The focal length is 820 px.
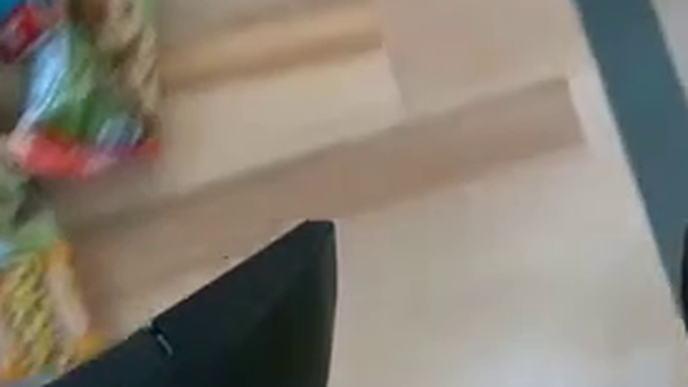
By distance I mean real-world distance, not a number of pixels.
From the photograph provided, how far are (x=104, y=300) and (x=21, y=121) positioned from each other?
0.184 feet

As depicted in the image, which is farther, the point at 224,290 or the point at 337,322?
the point at 337,322

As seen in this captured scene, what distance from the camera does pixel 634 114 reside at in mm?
251

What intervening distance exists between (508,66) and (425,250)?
0.207 feet

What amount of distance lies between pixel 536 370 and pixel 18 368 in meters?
0.145

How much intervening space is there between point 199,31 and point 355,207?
0.235 ft

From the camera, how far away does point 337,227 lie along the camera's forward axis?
0.249 metres

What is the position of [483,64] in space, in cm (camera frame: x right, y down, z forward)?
(4.4, -4.1, 25.2)

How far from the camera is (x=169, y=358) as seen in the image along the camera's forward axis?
7.2 cm

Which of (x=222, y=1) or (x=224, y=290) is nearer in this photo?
(x=224, y=290)

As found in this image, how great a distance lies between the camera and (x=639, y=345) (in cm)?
24.7

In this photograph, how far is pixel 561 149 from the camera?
0.821ft

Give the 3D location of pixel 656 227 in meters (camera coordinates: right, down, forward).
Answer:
(0.099, 0.011, 0.249)

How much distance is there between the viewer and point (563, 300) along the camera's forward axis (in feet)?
0.814

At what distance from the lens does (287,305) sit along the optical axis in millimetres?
85

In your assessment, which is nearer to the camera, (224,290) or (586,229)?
(224,290)

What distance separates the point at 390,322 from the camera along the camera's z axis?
0.812 feet

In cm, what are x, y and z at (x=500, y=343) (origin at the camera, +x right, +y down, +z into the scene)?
(4.8, 4.5, 24.7)

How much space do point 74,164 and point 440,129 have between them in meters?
0.106

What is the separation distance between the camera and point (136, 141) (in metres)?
0.238
